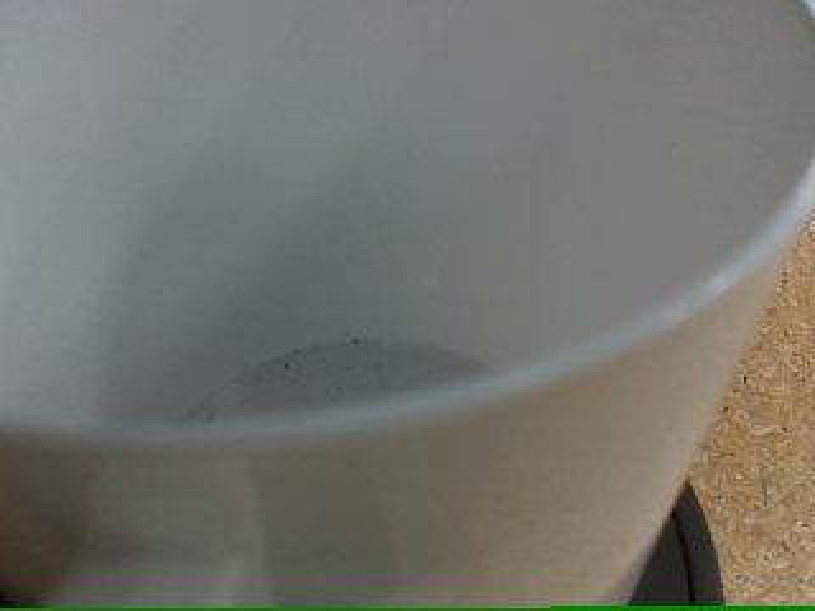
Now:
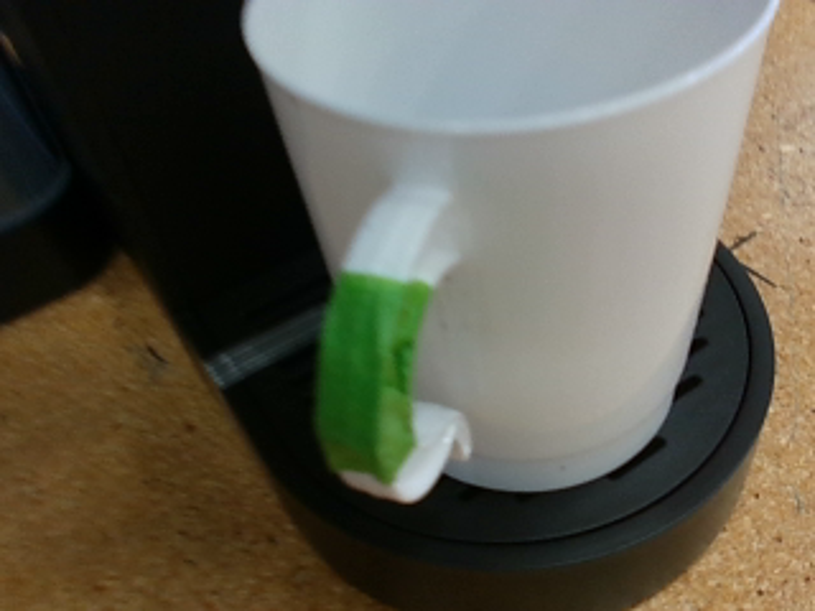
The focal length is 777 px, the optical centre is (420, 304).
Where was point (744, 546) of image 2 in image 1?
out of view
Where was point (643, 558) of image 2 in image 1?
out of view
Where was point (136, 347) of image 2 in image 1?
out of view
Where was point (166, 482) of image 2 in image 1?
out of view
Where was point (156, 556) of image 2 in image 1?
out of view
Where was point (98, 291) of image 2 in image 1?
out of view
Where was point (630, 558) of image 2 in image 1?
out of view
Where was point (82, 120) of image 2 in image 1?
out of view
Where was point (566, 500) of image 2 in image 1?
out of view
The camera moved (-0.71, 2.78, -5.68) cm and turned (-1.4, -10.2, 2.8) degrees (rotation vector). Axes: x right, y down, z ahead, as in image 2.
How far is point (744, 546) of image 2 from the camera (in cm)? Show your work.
Match in image 1: out of view, so can't triangulate
Depth by eye ~ 16.7 cm
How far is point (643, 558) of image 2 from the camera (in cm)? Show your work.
Match in image 1: out of view, so can't triangulate
Depth by eye ~ 14.5 cm
